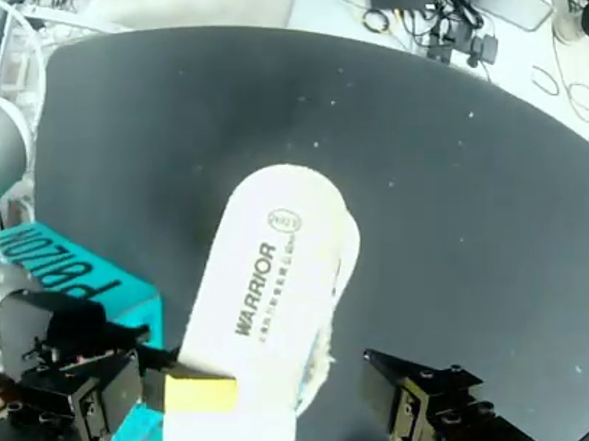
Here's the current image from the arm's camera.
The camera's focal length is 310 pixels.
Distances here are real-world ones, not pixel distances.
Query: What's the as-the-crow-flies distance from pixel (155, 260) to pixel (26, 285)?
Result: around 19.4 centimetres
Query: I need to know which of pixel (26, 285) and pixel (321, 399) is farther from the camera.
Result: pixel (321, 399)
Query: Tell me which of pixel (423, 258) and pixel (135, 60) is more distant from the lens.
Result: pixel (135, 60)
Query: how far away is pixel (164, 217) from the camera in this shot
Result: around 34.7 centimetres
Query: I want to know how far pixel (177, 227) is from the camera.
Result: around 34.2 centimetres
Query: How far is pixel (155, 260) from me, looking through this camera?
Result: around 36.6 centimetres
